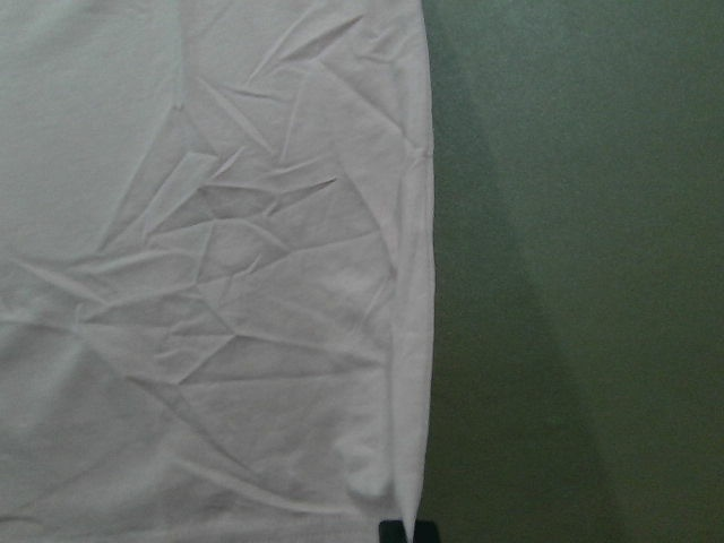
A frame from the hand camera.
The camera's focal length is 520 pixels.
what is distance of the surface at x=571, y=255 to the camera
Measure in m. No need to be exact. It's roughly 0.20m from the lens.
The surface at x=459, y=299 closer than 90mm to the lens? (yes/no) no
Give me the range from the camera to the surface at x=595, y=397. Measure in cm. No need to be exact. 19cm.
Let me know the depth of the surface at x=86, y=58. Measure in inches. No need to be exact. Estimated at 10in.
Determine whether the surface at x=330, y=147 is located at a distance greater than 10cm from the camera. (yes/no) yes
